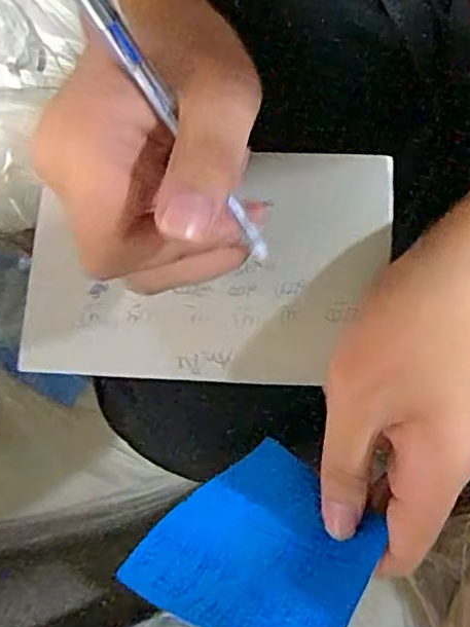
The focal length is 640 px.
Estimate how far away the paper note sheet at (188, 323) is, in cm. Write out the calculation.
Edge pixels: (32, 251), (384, 267)
True size ≈ 15.1 cm
Apparent size = sqrt((384 - 32)^2 + (267 - 251)^2) = 352 px
Depth = focal length * true size / apparent size = 640 * 15.1 / 352 = 27.5 cm
